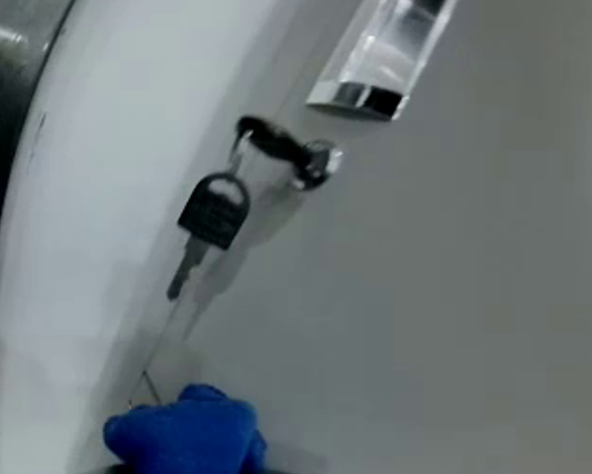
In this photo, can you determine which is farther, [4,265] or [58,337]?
[58,337]

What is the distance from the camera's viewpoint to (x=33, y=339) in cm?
13.2

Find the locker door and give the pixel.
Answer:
[524,343]

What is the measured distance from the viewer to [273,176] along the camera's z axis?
0.133m

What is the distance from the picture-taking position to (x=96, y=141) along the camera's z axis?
5.56 inches

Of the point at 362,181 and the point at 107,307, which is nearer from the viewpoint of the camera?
the point at 362,181

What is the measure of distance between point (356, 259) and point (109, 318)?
175 millimetres

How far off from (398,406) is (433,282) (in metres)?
0.035

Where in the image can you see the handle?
[394, 27]

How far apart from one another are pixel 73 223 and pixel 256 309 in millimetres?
125

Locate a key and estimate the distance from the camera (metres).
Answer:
(214, 214), 0.109 metres

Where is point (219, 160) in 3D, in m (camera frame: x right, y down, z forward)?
(-0.042, -0.046, 0.170)

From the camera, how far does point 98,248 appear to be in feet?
0.511

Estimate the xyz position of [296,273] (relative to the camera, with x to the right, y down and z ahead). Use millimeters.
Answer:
(0, 13, 109)

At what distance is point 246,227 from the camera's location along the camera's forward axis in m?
0.132

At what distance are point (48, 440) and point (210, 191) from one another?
0.903 feet

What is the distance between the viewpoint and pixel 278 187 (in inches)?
5.07

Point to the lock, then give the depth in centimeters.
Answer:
[305,157], 11.1 centimeters

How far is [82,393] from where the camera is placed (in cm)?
16.7

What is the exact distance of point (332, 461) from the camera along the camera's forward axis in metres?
0.075
